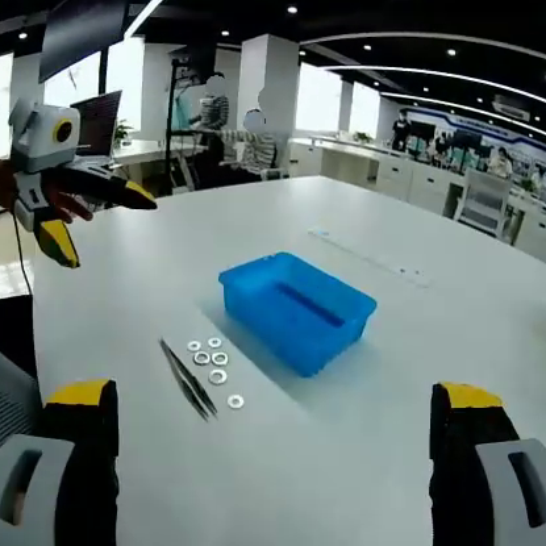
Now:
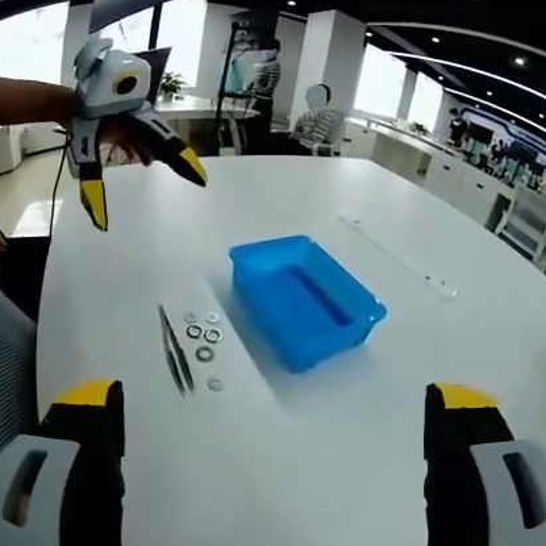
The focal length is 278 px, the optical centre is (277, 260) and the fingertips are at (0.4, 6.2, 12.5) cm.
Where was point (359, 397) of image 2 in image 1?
[371, 387]
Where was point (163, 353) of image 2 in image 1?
[177, 383]
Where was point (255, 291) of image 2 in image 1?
[249, 310]
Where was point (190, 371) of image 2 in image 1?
[208, 396]
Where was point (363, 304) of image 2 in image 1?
[354, 303]
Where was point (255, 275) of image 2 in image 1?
[246, 296]
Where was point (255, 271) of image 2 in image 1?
[245, 292]
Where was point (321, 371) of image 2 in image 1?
[329, 371]
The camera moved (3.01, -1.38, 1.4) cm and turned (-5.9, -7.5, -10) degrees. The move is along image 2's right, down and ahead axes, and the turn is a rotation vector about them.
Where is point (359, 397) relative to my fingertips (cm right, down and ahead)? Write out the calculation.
Match in image 1: (371, 387)
Lens distortion: significant, but it mostly cancels in the depth
With the camera's turn undone = (371, 387) rotated by (5.9, 7.5, 10) degrees = (387, 376)
Shift in x = 387 - 359 = 28 px
Pixels from centre = 387 - 277 = 110 px
Depth = (focal length * move right - pixels from centre * move ahead) / shift = (278 * 3.01 - 110 * 1.4) / 28 = (836.78 - 154) / 28 = 682.78 / 28 = 24.4 cm
Right of the camera ~ 8.2 cm
Down from the camera ~ 13.6 cm
Offset = (right, down, depth) - fingertips = (8.2, 13.6, 24.4) - (0.4, 6.2, 12.5) = (7.8, 7.4, 11.9) cm
Would closing now pinch that exact spot? no
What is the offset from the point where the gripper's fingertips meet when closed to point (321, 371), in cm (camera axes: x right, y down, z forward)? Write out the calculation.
Match in image 1: (329, 371)
Lens distortion: small
With the camera's turn undone = (329, 371) rotated by (5.9, 7.5, 10) degrees = (347, 352)
Shift in x = 347 - 321 = 26 px
Pixels from centre = 347 - 277 = 70 px
Depth = (focal length * move right - pixels from centre * move ahead) / shift = (278 * 3.01 - 70 * 1.4) / 26 = (836.78 - 98) / 26 = 738.78 / 26 = 28.4 cm
Right of the camera ~ 4.8 cm
Down from the camera ~ 12.1 cm
Offset = (right, down, depth) - fingertips = (4.8, 12.1, 28.4) - (0.4, 6.2, 12.5) = (4.4, 5.9, 15.9) cm
Would closing now pinch that exact spot? no
